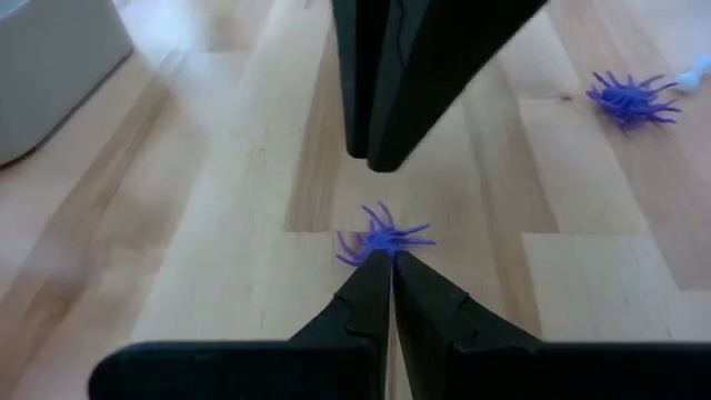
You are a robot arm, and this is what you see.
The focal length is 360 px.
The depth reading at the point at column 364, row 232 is 13.3 cm.
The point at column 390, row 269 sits 9.3 cm from the camera.
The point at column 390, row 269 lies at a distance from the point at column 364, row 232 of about 4.1 cm.
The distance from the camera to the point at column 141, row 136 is 17.8 cm.
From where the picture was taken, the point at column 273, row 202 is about 14.5 cm away.
